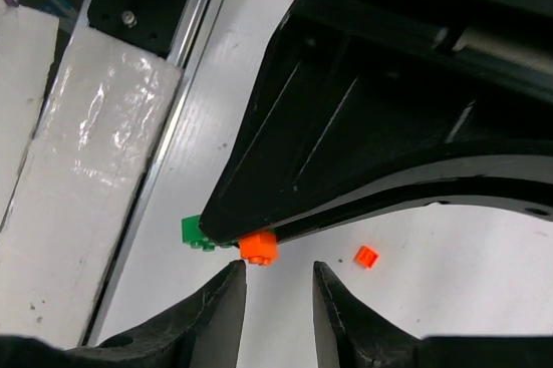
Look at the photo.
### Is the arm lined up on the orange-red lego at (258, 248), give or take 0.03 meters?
Yes

